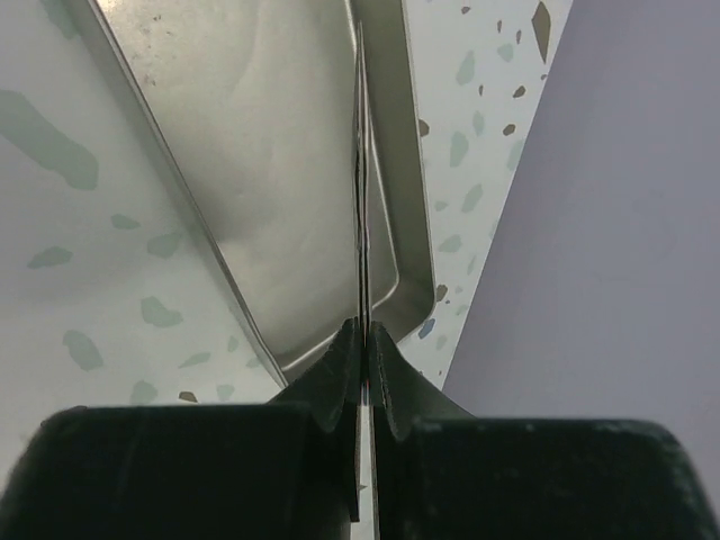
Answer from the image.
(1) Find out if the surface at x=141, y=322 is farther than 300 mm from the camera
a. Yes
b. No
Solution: b
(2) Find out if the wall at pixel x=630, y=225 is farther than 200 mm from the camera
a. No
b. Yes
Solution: b
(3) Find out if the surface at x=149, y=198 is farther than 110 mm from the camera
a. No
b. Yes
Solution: b
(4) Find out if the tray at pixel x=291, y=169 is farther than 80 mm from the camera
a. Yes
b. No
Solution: a
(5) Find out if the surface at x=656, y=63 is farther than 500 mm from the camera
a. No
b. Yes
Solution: a
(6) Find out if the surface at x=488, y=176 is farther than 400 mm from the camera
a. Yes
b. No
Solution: b
